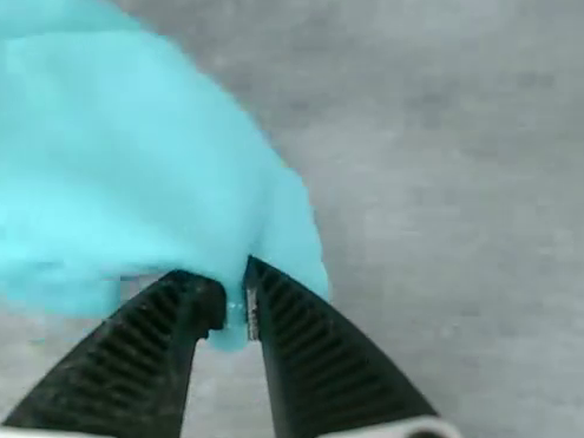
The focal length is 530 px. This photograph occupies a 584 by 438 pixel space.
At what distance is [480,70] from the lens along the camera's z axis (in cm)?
23.8

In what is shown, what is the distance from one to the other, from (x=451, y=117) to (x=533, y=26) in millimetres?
51

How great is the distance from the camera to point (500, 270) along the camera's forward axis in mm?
265

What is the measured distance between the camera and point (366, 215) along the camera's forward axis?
0.25 m

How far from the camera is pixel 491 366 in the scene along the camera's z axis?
27.8 cm

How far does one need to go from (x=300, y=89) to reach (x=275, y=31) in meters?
0.03

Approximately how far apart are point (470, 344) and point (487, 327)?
0.01 meters

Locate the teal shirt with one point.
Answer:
(48,158)

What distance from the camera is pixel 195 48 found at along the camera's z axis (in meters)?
0.22

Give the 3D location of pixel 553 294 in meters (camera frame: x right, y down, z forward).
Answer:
(0.127, 0.037, 0.271)

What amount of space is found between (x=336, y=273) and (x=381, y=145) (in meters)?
0.06

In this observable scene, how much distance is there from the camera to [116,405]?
0.09 meters

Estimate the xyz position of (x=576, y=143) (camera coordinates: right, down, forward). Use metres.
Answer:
(0.129, -0.035, 0.252)

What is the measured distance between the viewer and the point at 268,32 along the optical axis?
0.735 feet

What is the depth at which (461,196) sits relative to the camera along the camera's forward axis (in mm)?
253
